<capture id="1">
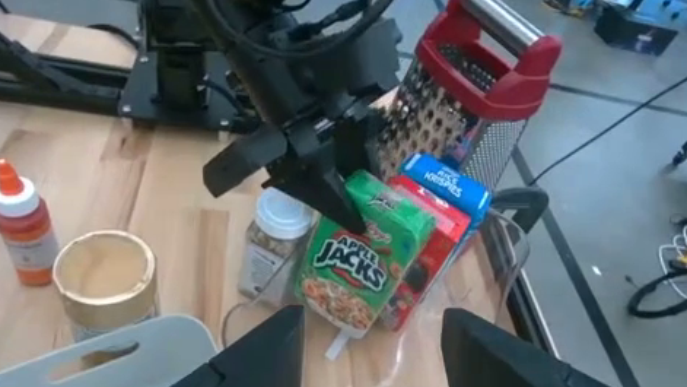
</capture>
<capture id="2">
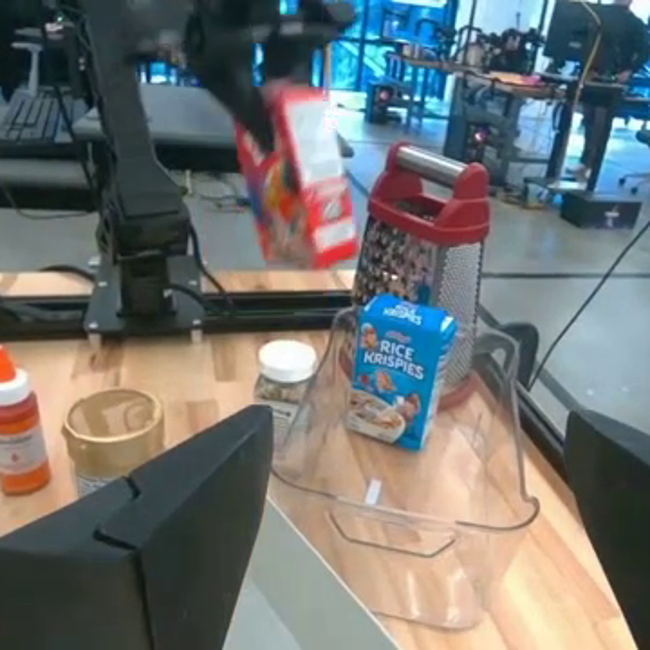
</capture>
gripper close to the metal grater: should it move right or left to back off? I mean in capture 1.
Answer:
Left
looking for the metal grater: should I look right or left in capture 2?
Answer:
Right
